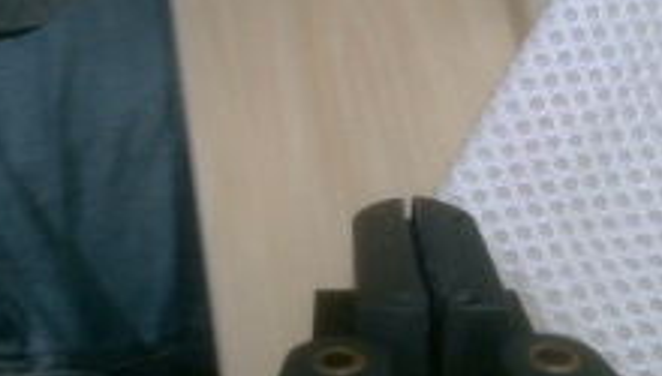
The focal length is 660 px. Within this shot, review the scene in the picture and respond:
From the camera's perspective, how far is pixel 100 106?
0.289 m

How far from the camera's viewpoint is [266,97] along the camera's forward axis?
24.0 cm

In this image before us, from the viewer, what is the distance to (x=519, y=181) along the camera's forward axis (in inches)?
4.77

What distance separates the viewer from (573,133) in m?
0.122

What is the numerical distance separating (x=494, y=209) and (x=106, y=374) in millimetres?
217

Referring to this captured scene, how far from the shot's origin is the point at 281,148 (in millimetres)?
231

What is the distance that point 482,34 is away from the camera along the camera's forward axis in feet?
0.820

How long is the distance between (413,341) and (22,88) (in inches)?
10.38

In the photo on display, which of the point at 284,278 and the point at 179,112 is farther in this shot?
the point at 179,112

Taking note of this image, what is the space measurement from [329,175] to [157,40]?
12.6 cm

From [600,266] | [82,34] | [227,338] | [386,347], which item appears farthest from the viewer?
[82,34]

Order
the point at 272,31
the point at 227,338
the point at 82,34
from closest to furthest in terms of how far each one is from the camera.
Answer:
the point at 227,338 < the point at 272,31 < the point at 82,34

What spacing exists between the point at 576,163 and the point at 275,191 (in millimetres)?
121

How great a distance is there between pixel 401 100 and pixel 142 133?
0.119 m

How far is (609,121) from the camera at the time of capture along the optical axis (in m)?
0.122

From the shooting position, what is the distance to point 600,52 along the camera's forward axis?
124mm

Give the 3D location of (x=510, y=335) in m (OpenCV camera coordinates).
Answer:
(0.021, 0.017, 0.076)

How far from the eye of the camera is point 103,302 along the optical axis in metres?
0.285

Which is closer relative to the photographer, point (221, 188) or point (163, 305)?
point (221, 188)

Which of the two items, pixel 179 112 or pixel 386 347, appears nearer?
pixel 386 347

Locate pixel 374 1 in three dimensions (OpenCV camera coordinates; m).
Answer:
(0.017, -0.073, 0.260)

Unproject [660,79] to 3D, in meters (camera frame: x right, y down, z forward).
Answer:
(0.064, -0.021, 0.125)

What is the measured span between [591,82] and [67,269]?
224 mm
